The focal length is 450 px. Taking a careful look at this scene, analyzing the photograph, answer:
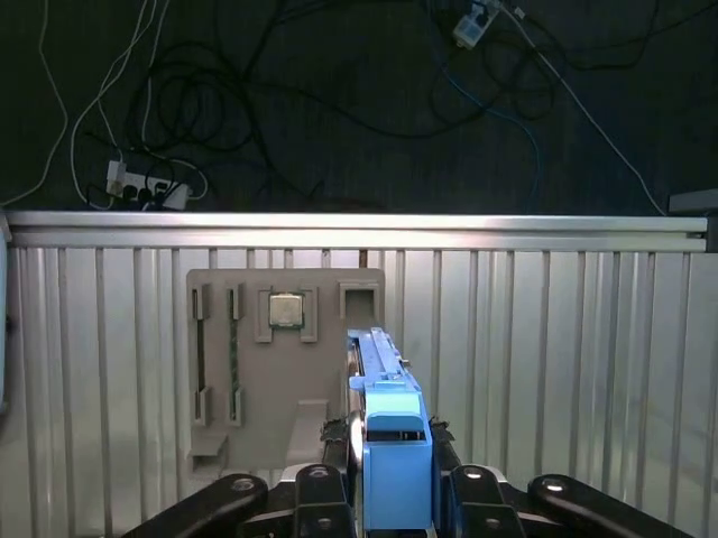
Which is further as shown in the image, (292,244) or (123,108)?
(123,108)

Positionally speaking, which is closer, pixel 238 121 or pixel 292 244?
pixel 292 244

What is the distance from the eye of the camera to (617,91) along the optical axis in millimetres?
1267

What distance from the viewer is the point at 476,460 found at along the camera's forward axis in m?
0.487

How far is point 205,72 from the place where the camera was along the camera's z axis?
1230 mm

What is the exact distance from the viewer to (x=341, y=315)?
1.500 ft

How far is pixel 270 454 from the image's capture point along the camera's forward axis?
47.5cm

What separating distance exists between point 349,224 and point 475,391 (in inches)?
8.90

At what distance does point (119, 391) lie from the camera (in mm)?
471

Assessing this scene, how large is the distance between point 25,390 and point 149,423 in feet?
0.445

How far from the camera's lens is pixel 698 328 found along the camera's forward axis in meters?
0.486

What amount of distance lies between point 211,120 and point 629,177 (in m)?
1.217

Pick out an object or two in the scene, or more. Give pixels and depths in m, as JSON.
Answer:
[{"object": "slatted metal table", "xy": [539, 337], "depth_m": 0.480}, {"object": "power strip", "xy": [147, 185], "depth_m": 1.236}, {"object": "disk", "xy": [387, 409], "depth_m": 0.139}, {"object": "grey fixture plate", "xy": [286, 359], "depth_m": 0.465}]

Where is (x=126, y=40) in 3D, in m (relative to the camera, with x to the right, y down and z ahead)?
(-0.651, -0.654, 1.228)

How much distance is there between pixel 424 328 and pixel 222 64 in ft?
3.568

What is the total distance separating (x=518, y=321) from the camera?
47.8cm

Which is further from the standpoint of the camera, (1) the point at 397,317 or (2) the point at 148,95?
(2) the point at 148,95

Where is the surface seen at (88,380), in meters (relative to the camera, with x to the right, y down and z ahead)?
(-0.289, 0.113, 0.469)
